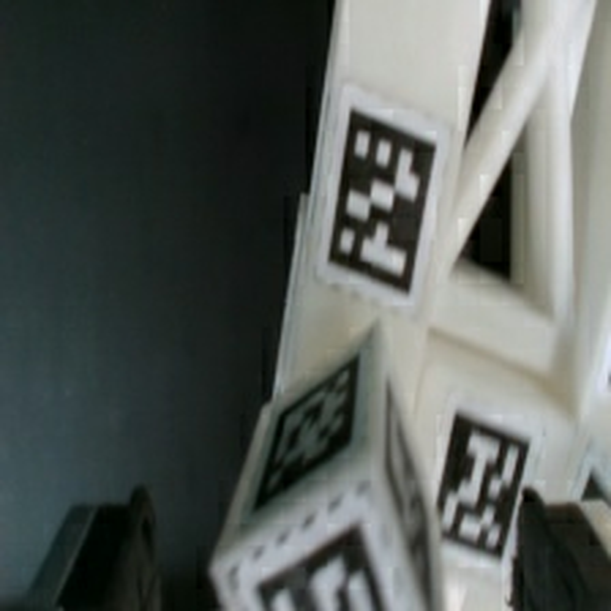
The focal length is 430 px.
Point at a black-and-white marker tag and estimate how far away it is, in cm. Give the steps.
Pixel: (385, 175)
Endpoints: (330, 189), (435, 205)
Apparent span = √((435 - 330)² + (205 - 189)²) = 106 px
Physical span ≈ 2.4 cm
Distance = focal length × physical span / apparent span = 430 × 2.4 / 106 = 9.7 cm
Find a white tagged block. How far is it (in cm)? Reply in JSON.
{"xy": [328, 511], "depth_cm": 6.9}
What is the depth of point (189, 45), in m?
0.184
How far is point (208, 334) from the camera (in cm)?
20.5
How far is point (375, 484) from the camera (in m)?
0.068
